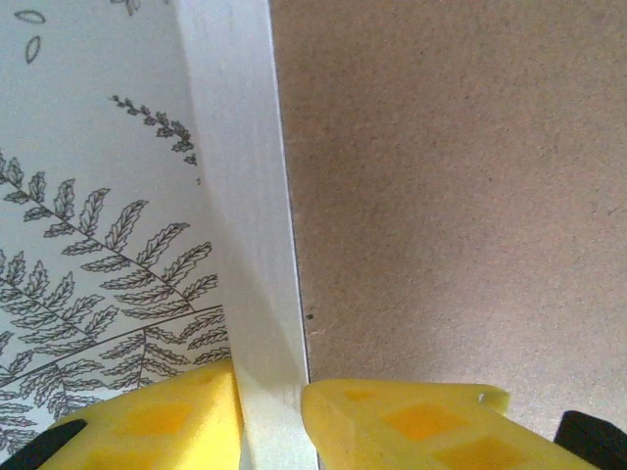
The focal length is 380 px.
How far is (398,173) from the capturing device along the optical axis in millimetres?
83

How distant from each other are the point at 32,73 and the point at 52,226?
0.101 ft

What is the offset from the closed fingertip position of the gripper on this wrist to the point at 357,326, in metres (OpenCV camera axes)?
(0.008, -0.012, 0.000)

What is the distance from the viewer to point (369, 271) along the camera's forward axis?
90 millimetres

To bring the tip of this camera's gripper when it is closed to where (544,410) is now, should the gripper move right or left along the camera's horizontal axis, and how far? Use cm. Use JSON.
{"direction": "right", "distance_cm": 3.7}

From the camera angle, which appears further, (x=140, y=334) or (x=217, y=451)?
(x=140, y=334)

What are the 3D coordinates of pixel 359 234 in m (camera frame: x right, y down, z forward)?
(0.010, 0.000, 0.087)

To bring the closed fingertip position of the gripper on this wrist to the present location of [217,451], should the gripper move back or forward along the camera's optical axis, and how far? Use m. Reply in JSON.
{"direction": "back", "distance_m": 0.023}

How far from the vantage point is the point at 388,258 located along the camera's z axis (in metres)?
0.09

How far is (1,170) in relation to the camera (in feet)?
0.25

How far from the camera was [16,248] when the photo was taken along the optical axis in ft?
0.27

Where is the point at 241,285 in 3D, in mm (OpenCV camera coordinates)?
(-15, 10, 76)

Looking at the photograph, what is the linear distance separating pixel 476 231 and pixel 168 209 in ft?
0.23

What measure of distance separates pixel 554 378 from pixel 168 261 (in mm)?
110

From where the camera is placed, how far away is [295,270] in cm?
7.9

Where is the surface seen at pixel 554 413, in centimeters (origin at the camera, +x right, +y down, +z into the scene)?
(4.0, 3.0, 6.3)

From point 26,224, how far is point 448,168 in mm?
92

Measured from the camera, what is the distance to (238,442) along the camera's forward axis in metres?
0.09

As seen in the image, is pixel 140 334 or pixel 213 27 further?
pixel 140 334

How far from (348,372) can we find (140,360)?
52 mm

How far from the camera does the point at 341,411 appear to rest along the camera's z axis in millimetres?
70

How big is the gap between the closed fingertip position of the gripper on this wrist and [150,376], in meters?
0.04

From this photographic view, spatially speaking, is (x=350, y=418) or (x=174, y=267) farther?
(x=174, y=267)

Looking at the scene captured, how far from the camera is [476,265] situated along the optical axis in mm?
93
